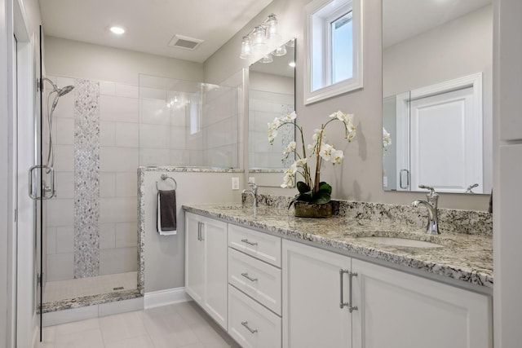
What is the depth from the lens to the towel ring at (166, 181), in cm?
289.7
